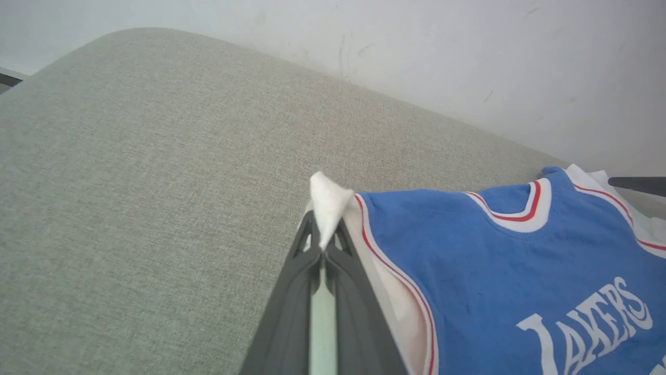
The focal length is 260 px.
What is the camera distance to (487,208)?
8.29 inches

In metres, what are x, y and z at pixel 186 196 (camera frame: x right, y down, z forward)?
(-0.098, 0.009, 0.174)

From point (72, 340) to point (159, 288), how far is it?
45 mm

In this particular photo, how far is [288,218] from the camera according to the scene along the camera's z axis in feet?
0.589

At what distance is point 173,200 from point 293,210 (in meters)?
0.080

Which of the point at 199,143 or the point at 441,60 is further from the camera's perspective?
the point at 441,60

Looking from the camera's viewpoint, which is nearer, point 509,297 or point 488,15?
point 509,297

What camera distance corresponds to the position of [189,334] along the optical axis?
0.132 m

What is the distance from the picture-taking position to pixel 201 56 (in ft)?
0.962

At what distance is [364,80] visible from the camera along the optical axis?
0.466 metres

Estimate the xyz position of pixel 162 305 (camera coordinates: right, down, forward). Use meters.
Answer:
(-0.090, 0.066, 0.136)

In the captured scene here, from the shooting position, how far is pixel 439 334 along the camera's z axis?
14.7 cm

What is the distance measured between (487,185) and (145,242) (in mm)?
288

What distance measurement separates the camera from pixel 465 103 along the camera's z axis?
0.457 meters

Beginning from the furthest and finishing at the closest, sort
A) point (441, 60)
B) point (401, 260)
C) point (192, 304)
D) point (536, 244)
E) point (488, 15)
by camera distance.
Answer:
point (441, 60) → point (488, 15) → point (536, 244) → point (401, 260) → point (192, 304)

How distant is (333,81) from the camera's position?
32.9cm

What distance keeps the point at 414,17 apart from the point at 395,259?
0.369 metres

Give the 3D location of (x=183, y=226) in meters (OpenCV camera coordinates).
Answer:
(-0.092, 0.028, 0.161)

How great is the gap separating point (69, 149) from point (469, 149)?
0.368 metres

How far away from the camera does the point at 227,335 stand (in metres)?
0.135

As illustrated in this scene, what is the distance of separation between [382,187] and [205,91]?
0.633ft

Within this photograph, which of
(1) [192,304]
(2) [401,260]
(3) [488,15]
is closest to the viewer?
(1) [192,304]

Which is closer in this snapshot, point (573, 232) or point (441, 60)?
point (573, 232)
